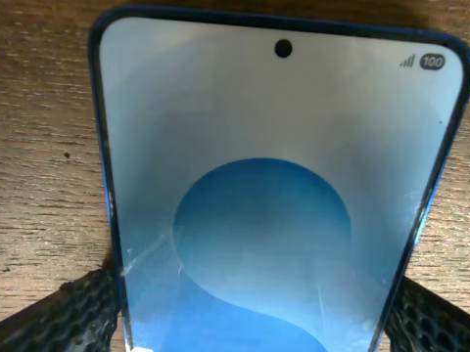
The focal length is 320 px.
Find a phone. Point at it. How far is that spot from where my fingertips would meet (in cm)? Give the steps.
Where the fingertips would meet: pixel (252, 289), depth ≈ 9.5 cm
Phone: pixel (278, 118), depth ≈ 6.5 cm
Forward = object depth − fingertip depth = 6.5 − 9.5 = -3.0 cm
Right of the fingertips ≈ 0.6 cm
Down from the fingertips ≈ -4.6 cm
Total distance = √(forward² + right² + down²) = √((-3.0)² + 0.6² + (-4.6)²) = 5.5 cm
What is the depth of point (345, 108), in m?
0.064
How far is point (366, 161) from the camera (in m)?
0.069
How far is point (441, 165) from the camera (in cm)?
6.9
